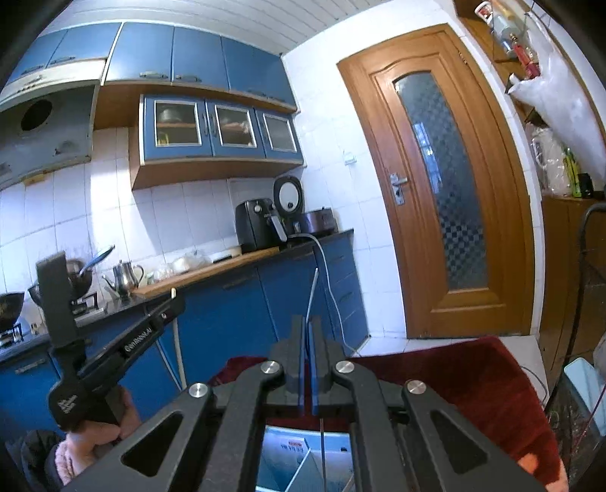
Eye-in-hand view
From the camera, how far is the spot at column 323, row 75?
1.237 m
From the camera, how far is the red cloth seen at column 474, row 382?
0.231 m
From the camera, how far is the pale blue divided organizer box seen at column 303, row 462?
0.138 m
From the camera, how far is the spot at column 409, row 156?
1.091 m
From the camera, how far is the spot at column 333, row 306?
1.283 m
